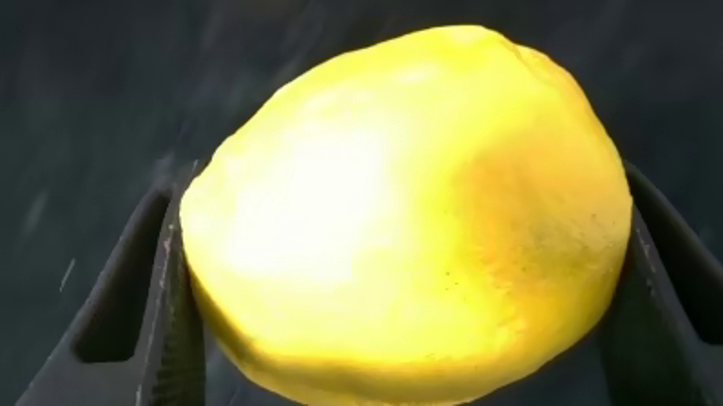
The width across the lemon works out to 2.7 inches.
